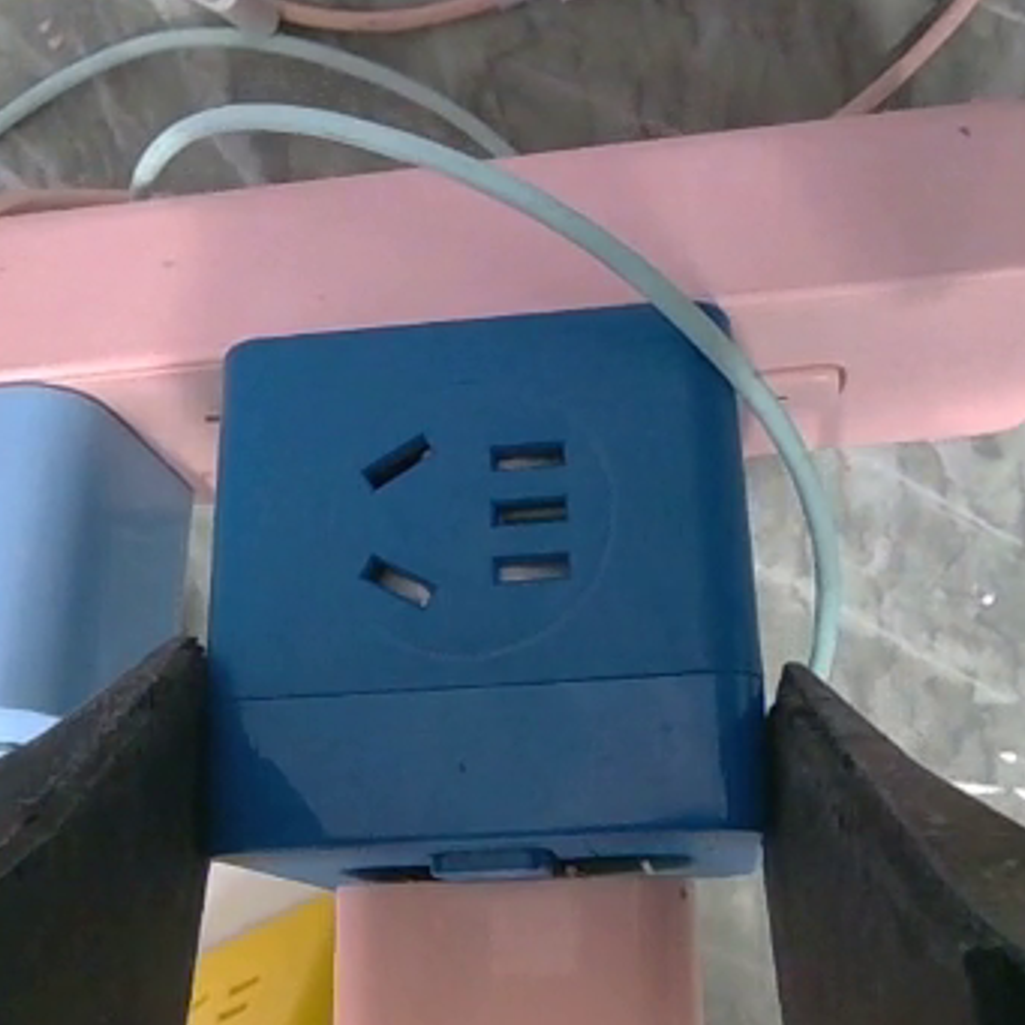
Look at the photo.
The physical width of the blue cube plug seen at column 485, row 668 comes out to 0.057 metres.
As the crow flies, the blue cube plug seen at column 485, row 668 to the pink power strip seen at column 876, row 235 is 0.068 metres.
